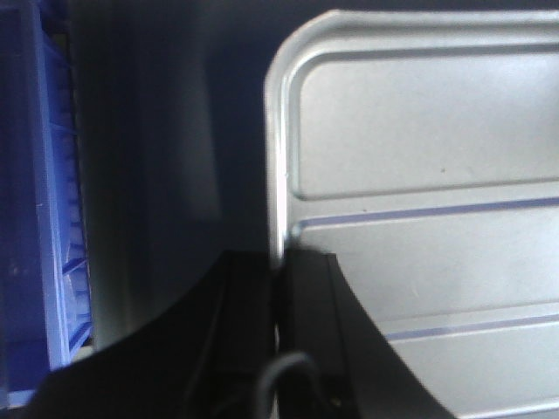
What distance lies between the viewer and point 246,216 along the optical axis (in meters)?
0.139

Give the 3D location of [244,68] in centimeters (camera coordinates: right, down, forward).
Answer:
(-0.8, -3.8, 13.6)

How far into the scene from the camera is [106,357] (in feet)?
0.208

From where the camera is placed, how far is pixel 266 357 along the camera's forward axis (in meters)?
0.076

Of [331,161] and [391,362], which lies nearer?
[391,362]

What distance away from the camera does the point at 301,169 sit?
118 millimetres

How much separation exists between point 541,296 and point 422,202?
53mm

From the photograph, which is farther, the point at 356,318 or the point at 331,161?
the point at 331,161

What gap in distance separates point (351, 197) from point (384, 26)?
4.6 cm

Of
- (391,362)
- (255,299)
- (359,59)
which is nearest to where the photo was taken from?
(391,362)

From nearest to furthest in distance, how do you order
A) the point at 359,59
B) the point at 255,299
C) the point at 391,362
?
the point at 391,362 < the point at 255,299 < the point at 359,59

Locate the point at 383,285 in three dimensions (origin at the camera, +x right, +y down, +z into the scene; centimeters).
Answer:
(3.4, 2.9, 13.0)

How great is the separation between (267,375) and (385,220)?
7.0 centimetres

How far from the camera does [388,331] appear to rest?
0.133m

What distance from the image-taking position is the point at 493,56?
4.71 inches

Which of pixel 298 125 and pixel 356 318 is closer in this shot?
pixel 356 318

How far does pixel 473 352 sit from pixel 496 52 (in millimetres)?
91

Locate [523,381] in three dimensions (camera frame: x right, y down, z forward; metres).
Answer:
(0.083, 0.063, 0.142)

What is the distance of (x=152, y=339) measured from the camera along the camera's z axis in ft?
0.229

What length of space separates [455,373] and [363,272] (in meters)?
0.047

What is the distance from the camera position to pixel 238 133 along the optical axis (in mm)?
137

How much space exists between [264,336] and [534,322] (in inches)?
4.16

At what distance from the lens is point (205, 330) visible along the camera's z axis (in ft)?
0.240
